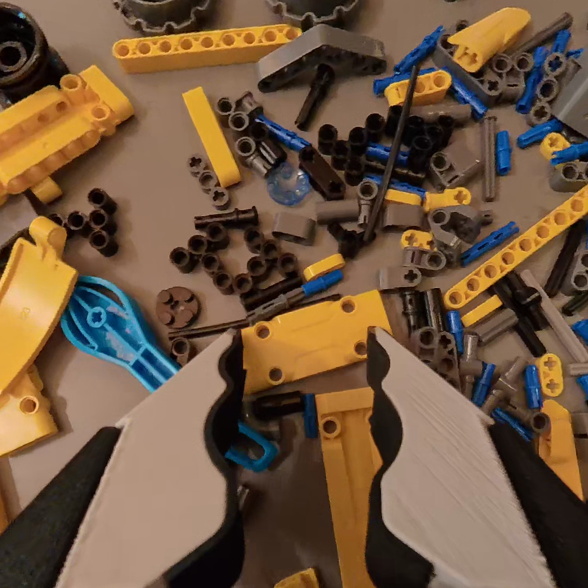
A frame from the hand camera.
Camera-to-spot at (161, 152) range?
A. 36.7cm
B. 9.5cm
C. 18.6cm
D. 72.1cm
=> C
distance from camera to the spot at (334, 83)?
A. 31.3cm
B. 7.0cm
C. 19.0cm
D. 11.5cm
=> C
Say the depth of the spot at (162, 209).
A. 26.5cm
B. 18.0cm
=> B
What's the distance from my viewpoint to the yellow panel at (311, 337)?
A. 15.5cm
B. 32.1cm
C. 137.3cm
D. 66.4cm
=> A
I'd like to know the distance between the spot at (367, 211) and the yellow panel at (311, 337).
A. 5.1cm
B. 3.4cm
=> A
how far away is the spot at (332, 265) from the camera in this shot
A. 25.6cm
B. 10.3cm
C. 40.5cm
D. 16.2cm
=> D
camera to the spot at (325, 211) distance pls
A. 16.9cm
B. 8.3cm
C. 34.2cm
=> A
